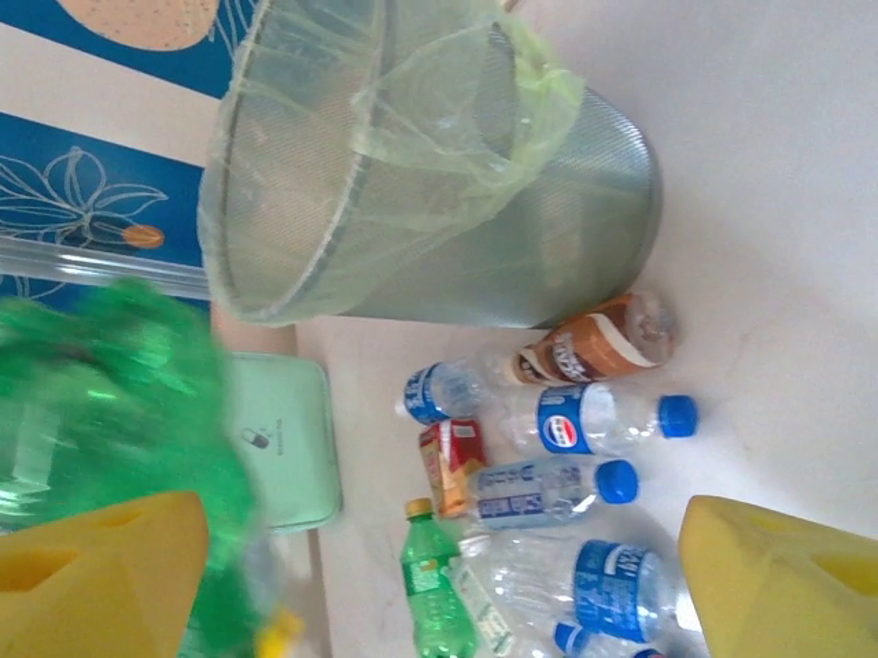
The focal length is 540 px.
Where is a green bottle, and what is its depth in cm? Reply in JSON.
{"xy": [443, 627], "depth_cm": 52.2}
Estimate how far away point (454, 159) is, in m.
0.258
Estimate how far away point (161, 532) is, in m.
0.080
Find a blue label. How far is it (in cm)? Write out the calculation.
Position in the image: (608, 568)
Edge pixels: (573, 590), (636, 592)
Apparent size = sqrt((636 - 573)^2 + (592 - 590)^2) = 63 px
Real size: about 4.3 cm
Depth = focal length * real size / apparent size = 540 * 4.3 / 63 = 36.9 cm
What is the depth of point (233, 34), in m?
0.598
